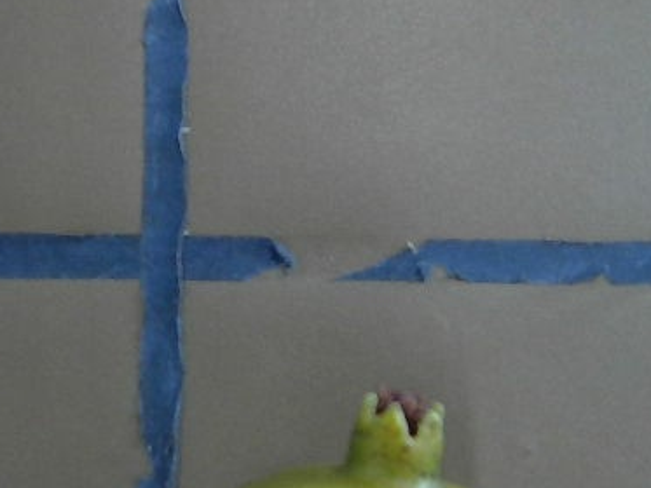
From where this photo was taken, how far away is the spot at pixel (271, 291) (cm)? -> 18.1 cm
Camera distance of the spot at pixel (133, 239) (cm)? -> 17.7 cm
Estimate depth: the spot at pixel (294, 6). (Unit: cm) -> 18.9 cm
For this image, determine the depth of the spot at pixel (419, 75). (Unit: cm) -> 19.2 cm
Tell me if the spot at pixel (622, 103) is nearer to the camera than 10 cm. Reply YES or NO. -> NO
